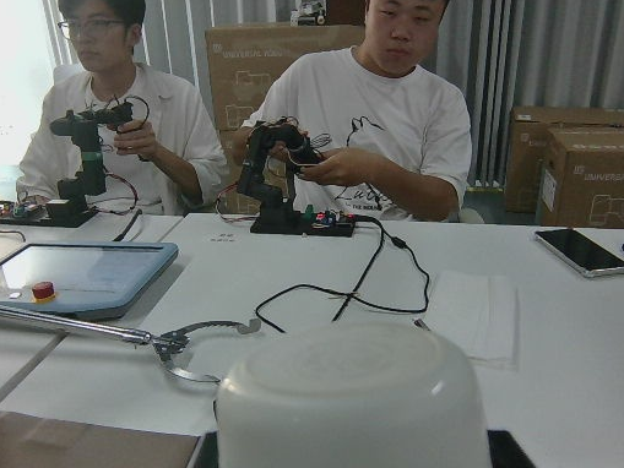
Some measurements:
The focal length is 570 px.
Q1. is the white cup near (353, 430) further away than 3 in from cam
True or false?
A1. True

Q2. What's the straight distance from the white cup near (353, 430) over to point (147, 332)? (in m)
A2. 0.693 m

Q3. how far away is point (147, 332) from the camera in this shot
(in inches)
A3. 29.6 in

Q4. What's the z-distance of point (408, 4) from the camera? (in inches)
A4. 48.0 in

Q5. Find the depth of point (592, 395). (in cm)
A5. 64.8 cm

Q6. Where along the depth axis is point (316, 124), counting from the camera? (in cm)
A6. 145.4 cm

